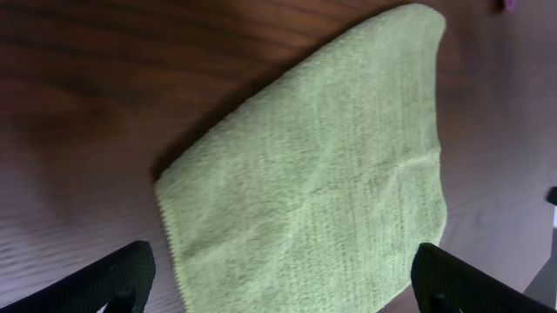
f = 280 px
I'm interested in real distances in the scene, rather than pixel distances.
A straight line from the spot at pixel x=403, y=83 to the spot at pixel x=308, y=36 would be thirteen centimetres long.
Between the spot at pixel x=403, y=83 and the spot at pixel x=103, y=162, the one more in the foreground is the spot at pixel x=103, y=162.
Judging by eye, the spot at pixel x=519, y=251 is fifty-eight centimetres from the camera.
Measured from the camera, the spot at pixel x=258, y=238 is twenty centimetres away.
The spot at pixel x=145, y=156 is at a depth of fifteen centimetres.
